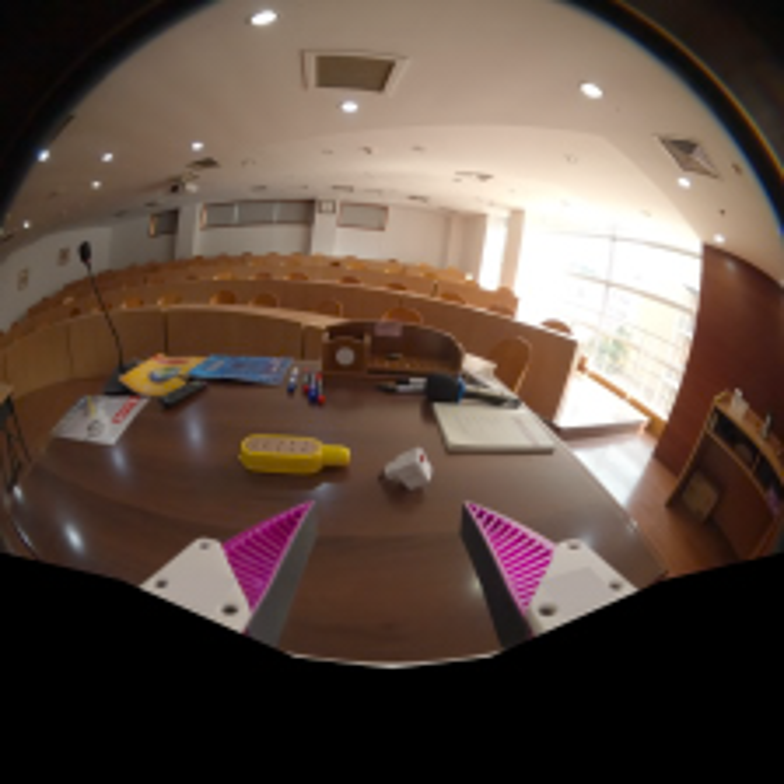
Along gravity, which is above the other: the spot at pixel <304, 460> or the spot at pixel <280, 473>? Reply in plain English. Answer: Of the spot at pixel <304, 460> and the spot at pixel <280, 473>, the spot at pixel <304, 460> is higher.
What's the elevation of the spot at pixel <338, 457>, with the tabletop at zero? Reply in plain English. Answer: The spot at pixel <338, 457> is 21 mm above the tabletop.
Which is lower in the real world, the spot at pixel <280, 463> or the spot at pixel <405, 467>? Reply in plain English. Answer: The one that's lower is the spot at pixel <280, 463>.
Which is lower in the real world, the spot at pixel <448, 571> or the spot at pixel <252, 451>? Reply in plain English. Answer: Of the spot at pixel <448, 571> and the spot at pixel <252, 451>, the spot at pixel <448, 571> is lower.
